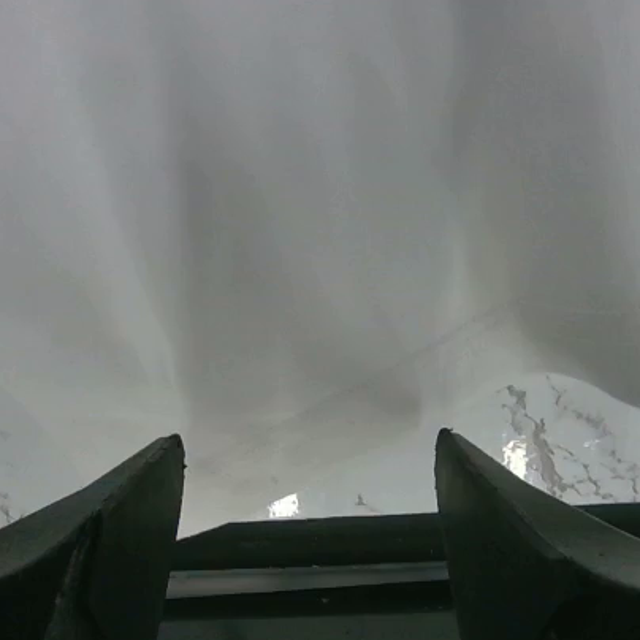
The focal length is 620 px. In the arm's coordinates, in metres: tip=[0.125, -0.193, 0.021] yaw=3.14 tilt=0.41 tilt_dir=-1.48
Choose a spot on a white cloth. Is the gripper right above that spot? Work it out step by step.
White cloth: at (266, 225)
Spot straight below the gripper: (309, 419)
Error right in the image ~ -0.009 m
Error up in the image ~ 0.051 m
Image right, in the arm's axes = (cos(yaw), sin(yaw)) = (cos(3.14), sin(3.14)) = (-1.000, 0.002)
Image up, in the arm's axes = (-sin(yaw), cos(yaw)) = (-0.002, -1.000)
Move = error right * image right + error up * image up = -0.009 * (-1.000, 0.002) + 0.051 * (-0.002, -1.000) = (0.009, -0.051) m
New position = tip + move = (0.125, -0.193) + (0.009, -0.051) = (0.134, -0.244) m
Distance to move = sqrt(0.009**2 + (-0.051)**2) = 0.052 m
Lined up (within 0.02 m)? 0.052 >= 0.02, so no
